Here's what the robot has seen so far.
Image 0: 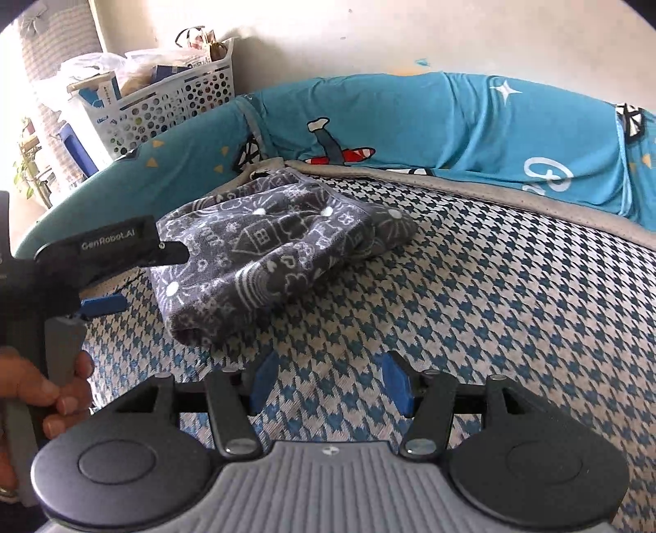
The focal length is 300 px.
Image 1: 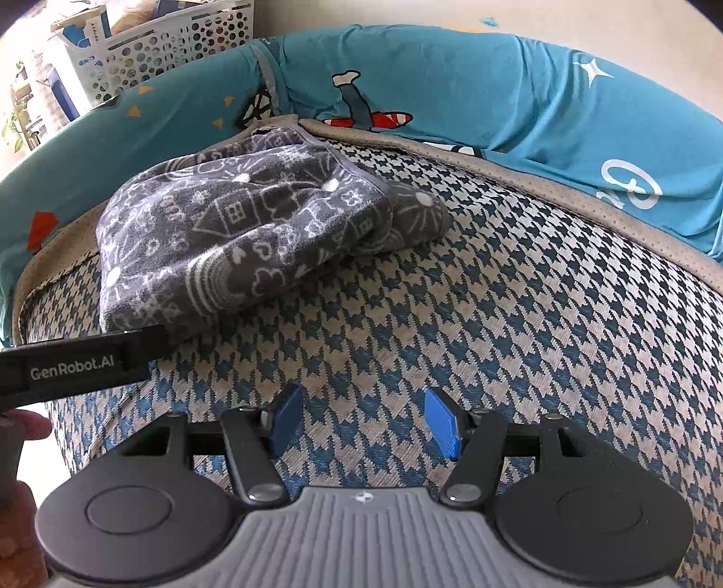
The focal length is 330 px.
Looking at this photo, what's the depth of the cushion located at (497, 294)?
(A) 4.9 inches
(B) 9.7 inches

B

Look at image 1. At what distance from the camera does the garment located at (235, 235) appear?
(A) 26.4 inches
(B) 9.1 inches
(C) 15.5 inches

B

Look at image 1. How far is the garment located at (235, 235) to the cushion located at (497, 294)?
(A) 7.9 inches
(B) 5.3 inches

A

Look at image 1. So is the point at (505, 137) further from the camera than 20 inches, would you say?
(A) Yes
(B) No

B

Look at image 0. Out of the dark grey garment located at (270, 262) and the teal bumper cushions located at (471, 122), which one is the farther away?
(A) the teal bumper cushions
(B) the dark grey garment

A

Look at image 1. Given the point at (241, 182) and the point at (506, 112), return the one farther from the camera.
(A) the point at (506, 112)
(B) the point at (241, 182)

A

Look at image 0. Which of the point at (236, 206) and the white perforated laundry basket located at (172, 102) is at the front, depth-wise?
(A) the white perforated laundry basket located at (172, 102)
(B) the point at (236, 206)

B

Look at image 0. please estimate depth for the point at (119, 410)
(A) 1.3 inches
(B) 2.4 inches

B

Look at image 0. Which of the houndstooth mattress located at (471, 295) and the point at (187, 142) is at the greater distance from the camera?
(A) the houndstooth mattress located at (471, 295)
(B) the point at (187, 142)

B

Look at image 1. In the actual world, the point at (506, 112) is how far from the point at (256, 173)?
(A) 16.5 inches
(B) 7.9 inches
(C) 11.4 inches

C

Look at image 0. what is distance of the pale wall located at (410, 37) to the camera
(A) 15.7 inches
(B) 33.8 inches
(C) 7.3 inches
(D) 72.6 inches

A

